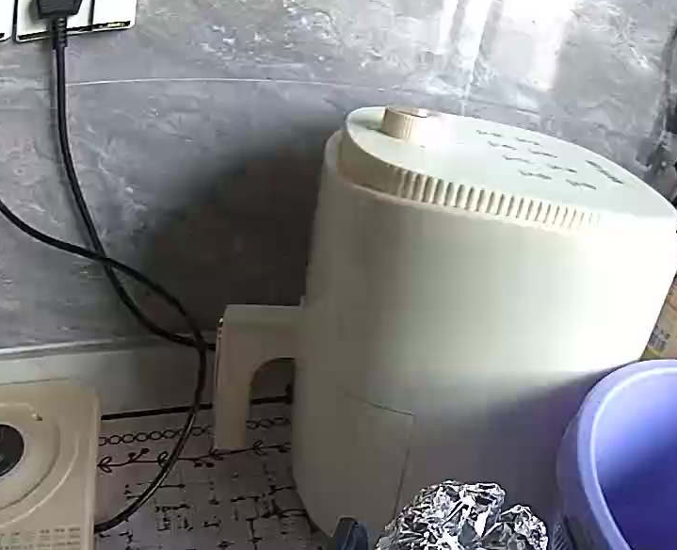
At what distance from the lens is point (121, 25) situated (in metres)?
0.353

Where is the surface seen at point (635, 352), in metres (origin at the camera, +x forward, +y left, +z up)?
(0.290, -0.164, -0.039)

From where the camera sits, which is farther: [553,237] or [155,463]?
[155,463]

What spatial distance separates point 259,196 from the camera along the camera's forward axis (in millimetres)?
451

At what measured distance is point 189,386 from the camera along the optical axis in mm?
483

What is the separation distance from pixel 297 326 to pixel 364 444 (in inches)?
3.77

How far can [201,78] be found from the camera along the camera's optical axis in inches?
15.60

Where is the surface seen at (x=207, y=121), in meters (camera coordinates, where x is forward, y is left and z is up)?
(0.412, 0.098, 0.114)

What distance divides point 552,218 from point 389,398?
0.397 feet

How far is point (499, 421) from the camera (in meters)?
0.287

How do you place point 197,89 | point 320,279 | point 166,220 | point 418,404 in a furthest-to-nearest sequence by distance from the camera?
point 166,220 → point 197,89 → point 320,279 → point 418,404

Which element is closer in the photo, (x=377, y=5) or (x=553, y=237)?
(x=553, y=237)

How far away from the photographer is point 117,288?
1.433ft

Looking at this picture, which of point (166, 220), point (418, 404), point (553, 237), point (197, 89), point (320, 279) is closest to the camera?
point (553, 237)

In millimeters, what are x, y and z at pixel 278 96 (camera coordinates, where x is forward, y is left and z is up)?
(417, 48, 133)

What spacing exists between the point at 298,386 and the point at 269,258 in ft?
0.478

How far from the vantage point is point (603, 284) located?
25.7 centimetres

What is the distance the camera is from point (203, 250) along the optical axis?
45.8 cm

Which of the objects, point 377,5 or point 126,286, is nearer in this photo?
point 377,5

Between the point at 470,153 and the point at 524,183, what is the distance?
4.8 cm

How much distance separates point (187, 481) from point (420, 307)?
24.7cm

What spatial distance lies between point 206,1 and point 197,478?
34.3cm

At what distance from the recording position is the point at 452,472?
30.3 centimetres
